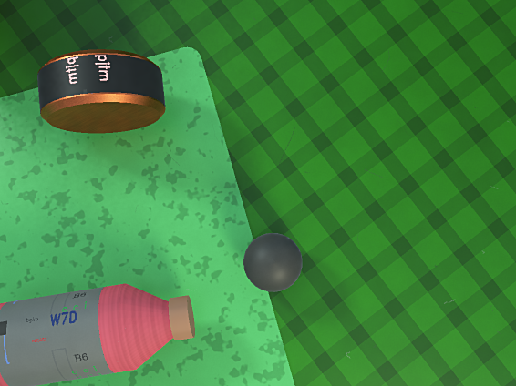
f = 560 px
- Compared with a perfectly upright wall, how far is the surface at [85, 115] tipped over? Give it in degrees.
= 0
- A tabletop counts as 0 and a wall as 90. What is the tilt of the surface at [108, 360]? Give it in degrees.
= 38
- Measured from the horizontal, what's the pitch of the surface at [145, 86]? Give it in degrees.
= 54
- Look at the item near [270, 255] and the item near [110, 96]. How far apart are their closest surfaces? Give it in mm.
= 112
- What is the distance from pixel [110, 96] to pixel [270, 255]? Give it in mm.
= 149
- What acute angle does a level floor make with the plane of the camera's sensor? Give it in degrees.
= 8
